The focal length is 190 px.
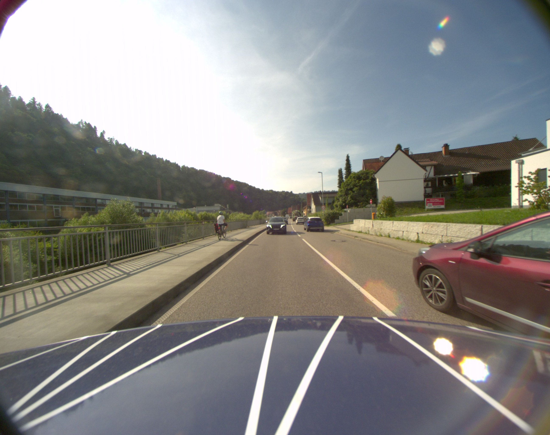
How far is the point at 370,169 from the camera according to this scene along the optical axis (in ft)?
110

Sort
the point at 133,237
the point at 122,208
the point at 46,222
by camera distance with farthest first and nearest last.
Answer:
1. the point at 46,222
2. the point at 122,208
3. the point at 133,237

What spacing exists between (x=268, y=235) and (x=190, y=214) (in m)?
52.4

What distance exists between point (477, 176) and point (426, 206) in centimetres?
1048

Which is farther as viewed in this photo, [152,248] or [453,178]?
[453,178]

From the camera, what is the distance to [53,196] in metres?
45.4

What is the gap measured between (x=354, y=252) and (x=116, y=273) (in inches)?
354

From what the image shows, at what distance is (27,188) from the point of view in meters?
40.5

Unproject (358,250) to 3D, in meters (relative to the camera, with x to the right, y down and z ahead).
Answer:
(4.14, 1.53, 9.70)

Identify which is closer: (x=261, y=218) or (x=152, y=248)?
(x=152, y=248)

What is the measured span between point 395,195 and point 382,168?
4176 millimetres

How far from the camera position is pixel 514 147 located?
28.2 m

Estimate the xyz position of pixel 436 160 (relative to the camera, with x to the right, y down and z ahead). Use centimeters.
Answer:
(2576, -945, 3099)

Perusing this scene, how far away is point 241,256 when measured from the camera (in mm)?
8501

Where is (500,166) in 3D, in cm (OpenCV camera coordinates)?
(3136, -746, 2697)

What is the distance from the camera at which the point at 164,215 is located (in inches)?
2126

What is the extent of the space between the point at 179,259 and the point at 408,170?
100 feet

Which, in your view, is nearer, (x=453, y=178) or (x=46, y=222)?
(x=453, y=178)

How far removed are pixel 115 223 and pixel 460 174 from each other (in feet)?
183

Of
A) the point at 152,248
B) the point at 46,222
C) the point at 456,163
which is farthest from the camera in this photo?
the point at 46,222

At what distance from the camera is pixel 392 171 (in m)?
27.2

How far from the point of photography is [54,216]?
4551 cm

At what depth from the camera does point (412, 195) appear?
26855 millimetres
